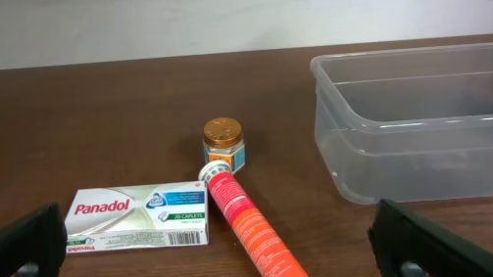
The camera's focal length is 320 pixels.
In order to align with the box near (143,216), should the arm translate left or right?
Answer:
I'm going with left.
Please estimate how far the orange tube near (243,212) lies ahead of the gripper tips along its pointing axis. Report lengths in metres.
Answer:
0.125 metres or so.
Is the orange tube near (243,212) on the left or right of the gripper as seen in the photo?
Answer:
Confirmed: right.
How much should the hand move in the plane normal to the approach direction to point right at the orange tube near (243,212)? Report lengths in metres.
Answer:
Shift 0.020 metres right and 0.120 metres down.
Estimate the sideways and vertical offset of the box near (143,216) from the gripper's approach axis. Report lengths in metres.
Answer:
It's 0.063 metres left and 0.127 metres down in the gripper's frame.
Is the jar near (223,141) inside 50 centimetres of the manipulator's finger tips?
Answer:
yep
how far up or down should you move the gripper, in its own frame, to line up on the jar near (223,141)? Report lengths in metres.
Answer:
Move 0.097 metres down.
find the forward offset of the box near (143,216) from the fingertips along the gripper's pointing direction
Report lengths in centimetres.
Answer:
12.7 centimetres forward.
